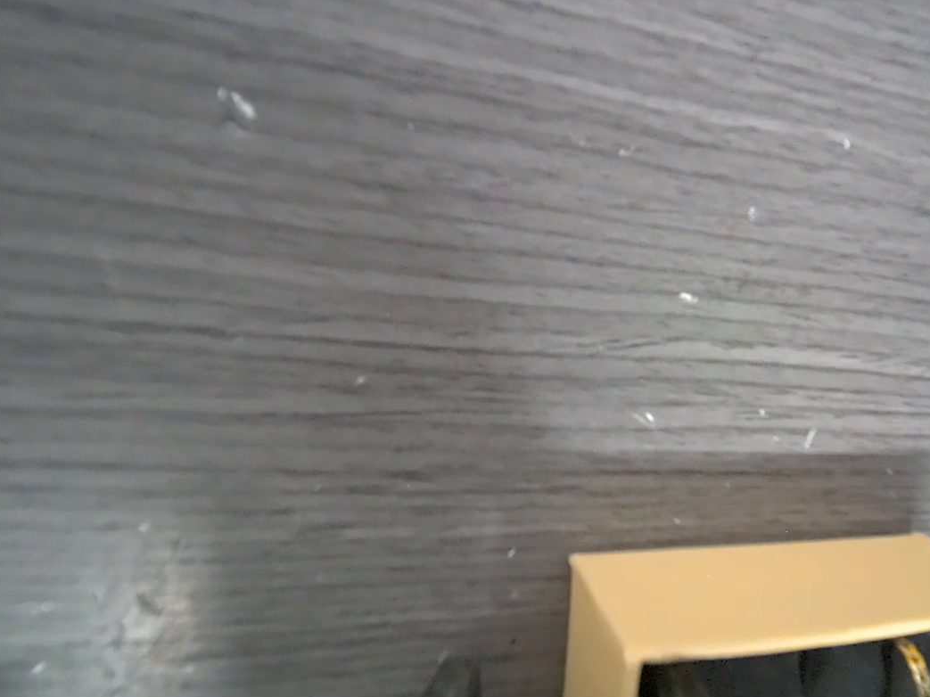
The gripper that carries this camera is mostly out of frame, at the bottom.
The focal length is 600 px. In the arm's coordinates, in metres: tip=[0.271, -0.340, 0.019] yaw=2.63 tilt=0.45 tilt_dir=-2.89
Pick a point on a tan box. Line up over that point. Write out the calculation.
Tan box: pixel (791, 590)
Where the gripper would land: (553, 693)
Offset right in the picture ≈ 0.035 m
Offset up in the picture ≈ 0.016 m
Picture right, in the arm's axes = (cos(yaw), sin(yaw)) = (cos(2.63), sin(2.63)) = (-0.872, 0.490)
Picture up, in the arm's axes = (-sin(yaw), cos(yaw)) = (-0.490, -0.872)
Move = offset right * picture right + offset up * picture up = 0.035 * (-0.872, 0.490) + 0.016 * (-0.490, -0.872) = (-0.038, 0.003) m
New position = tip + move = (0.271, -0.340) + (-0.038, 0.003) = (0.233, -0.337) m
Distance to move = sqrt((-0.038)^2 + 0.003^2) = 0.038 m
Already lined up (within 0.02 m)? 0.038 >= 0.02, so no
